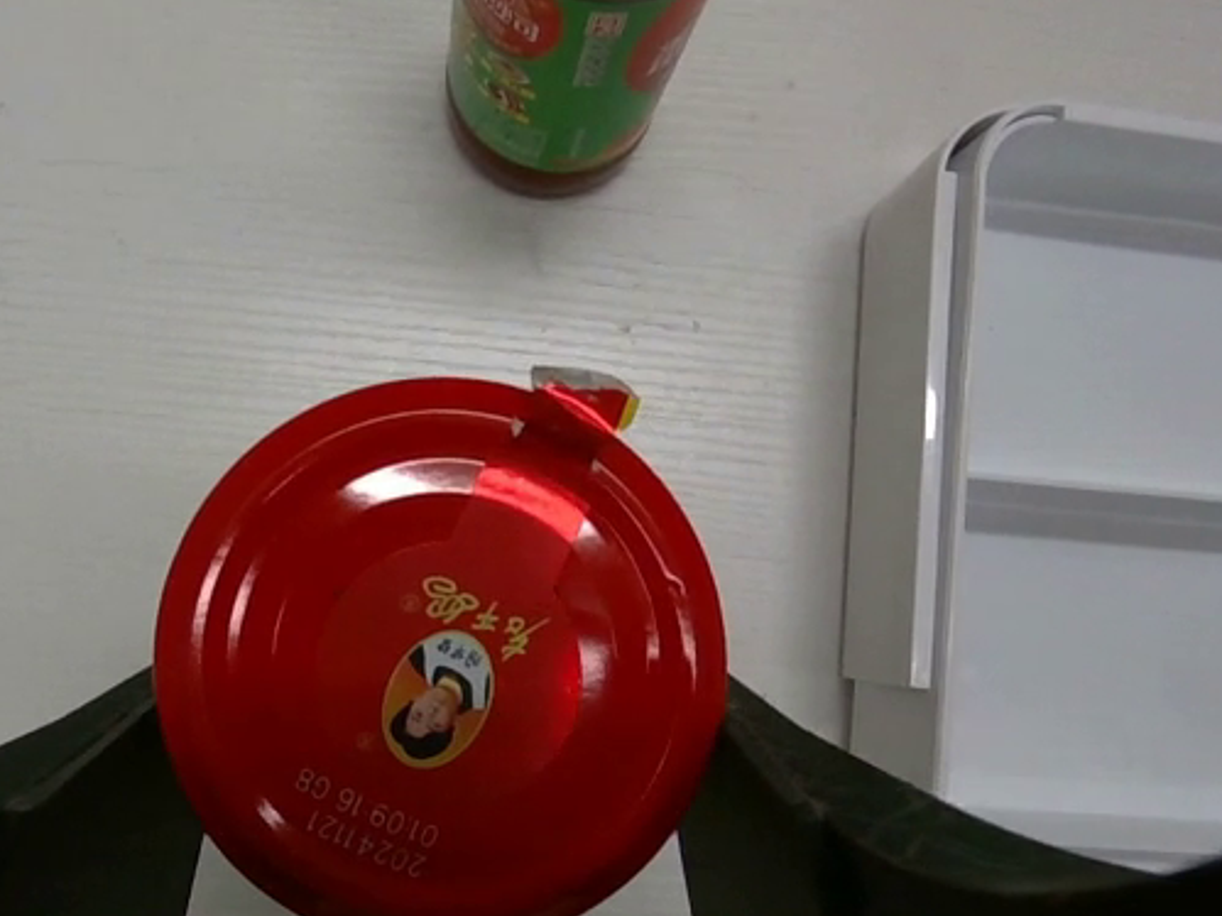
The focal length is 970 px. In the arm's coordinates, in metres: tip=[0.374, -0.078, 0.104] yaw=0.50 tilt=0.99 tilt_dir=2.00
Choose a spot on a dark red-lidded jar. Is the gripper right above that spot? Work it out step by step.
Dark red-lidded jar: at (442, 623)
Where the gripper would land: (441, 673)
Offset right in the image ≈ -0.002 m
Offset up in the image ≈ 0.006 m
Image right, in the arm's axes = (cos(yaw), sin(yaw)) = (cos(0.50), sin(0.50)) = (0.878, 0.479)
Image up, in the arm's axes = (-sin(yaw), cos(yaw)) = (-0.479, 0.878)
Move = offset right × image right + offset up × image up = -0.002 × (0.878, 0.479) + 0.006 × (-0.479, 0.878) = (-0.005, 0.004) m
Goal = tip + move = (0.374, -0.078) + (-0.005, 0.004) = (0.369, -0.074) m
Distance to move = √((-0.005)² + 0.004²) = 0.006 m
Lined up (within 0.02 m)? 0.006 < 0.02, so yes
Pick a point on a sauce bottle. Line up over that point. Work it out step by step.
Sauce bottle: at (562, 55)
Where the gripper would land: (441, 673)
Offset right in the image ≈ 0.024 m
Offset up in the image ≈ 0.119 m
Image right, in the arm's axes = (cos(yaw), sin(yaw)) = (cos(0.50), sin(0.50)) = (0.878, 0.479)
Image up, in the arm's axes = (-sin(yaw), cos(yaw)) = (-0.479, 0.878)
Move = offset right × image right + offset up × image up = 0.024 × (0.878, 0.479) + 0.119 × (-0.479, 0.878) = (-0.036, 0.116) m
Goal = tip + move = (0.374, -0.078) + (-0.036, 0.116) = (0.338, 0.038) m
Distance to move = √((-0.036)² + 0.116²) = 0.121 m
Lined up already (within 0.02 m)? 0.121 ≥ 0.02, so no
